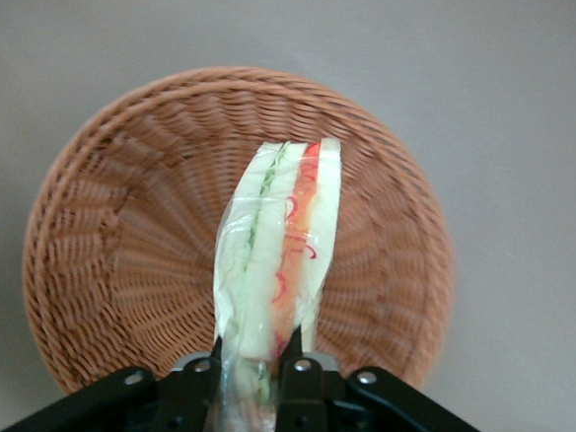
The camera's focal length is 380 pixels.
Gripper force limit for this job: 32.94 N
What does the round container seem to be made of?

It seems to be made of woven wicker or a similar brown material.

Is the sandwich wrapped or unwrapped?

Wrapped in clear plastic

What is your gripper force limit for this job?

32.94 N

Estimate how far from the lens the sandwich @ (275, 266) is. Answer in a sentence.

The distance from the camera to the sandwich @ (275, 266) comes out to 143 mm.

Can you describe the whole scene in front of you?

A round, brown woven basket sits on a plain grey surface. My black gripper is at the bottom of the view, with a packaged sandwich between its fingers, in front of the basket. The sandwich shows pale bread with green and orange-red layers.

